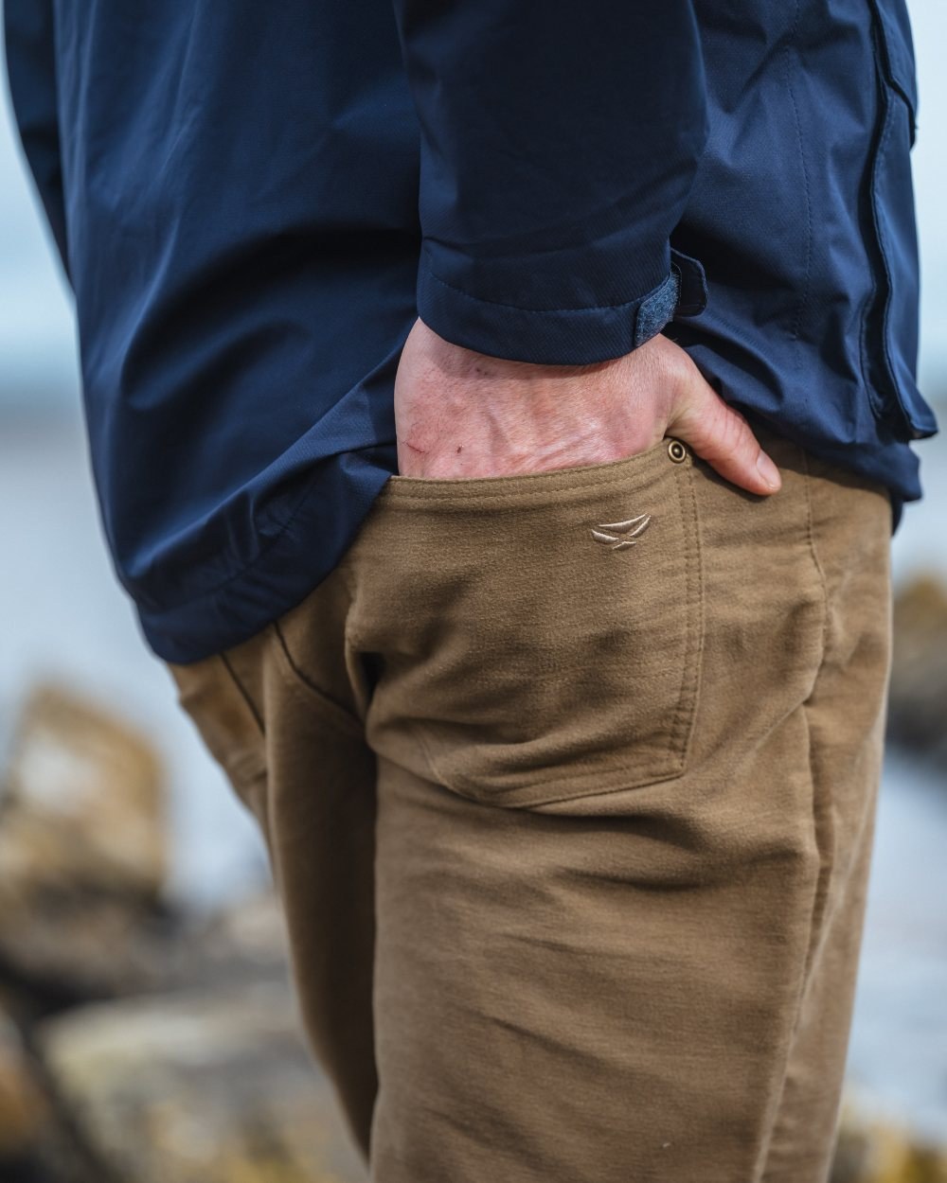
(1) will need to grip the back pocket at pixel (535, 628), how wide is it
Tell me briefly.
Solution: About 15.0 cm.
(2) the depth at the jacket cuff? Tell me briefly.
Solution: The depth is 72.9 cm.
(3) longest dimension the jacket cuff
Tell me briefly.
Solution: About 10.8 cm, I think.
